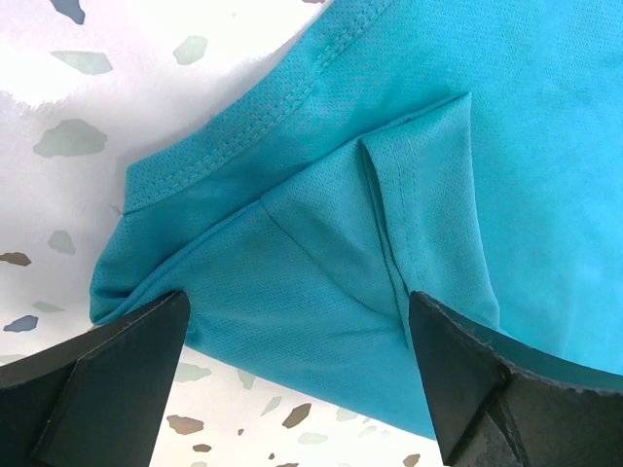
Prompt: What's the camera's distance to the folded sleeve at (389, 224) in cm? Roughly is fine.
Response: 16

Prompt: depth of the spot at (128, 82)
(in cm) Roughly is fine.
Response: 12

Prompt: what depth is the spot at (489, 165) at
(in cm) Roughly is fine.
Response: 18

